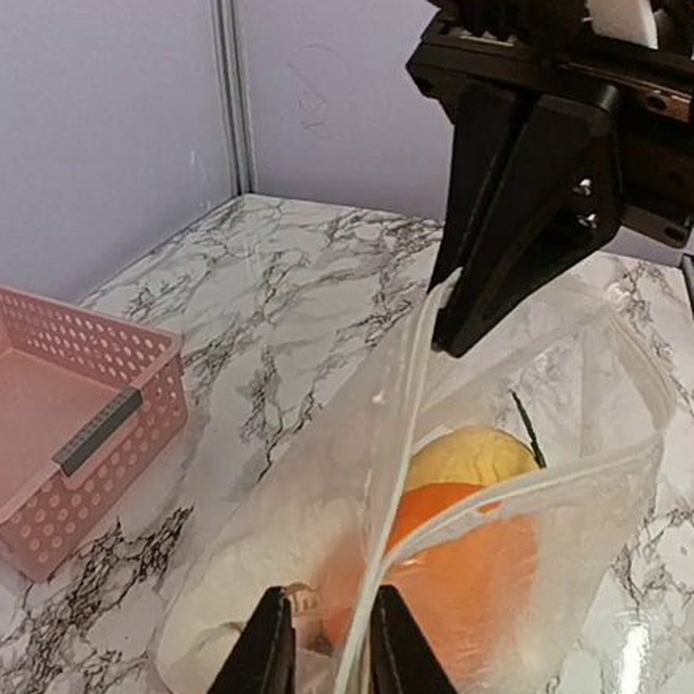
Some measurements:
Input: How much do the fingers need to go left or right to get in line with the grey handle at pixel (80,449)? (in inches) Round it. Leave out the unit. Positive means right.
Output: -6
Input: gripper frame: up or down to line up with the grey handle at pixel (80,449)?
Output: down
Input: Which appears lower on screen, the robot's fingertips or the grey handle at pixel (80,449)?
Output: the robot's fingertips
